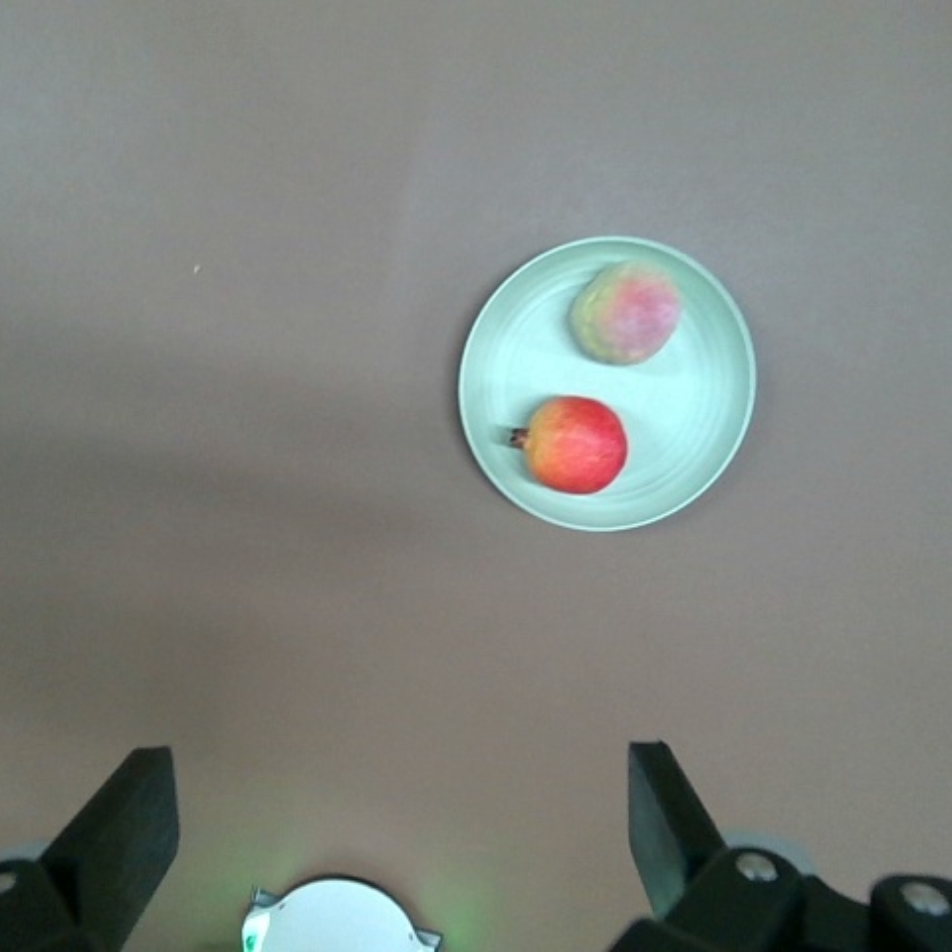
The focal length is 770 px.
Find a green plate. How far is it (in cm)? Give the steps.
Location: (683, 401)
Edges: (459, 383), (754, 383)
Size in the image = 754 − 459 = 295 px
Physical size ≈ 23.0 cm
Depth = focal length × physical size / size in the image = 770 × 23.0 / 295 = 60.0 cm
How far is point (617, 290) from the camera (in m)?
0.541
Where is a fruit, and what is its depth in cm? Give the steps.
Location: (574, 445)
Edges: (536, 479), (613, 411)
Size in the image = √((613 − 536)² + (479 − 411)²) = 103 px
Physical size ≈ 7.6 cm
Depth = focal length × physical size / size in the image = 770 × 7.6 / 103 = 56.8 cm
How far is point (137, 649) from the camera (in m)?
0.675
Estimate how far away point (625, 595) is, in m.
0.645
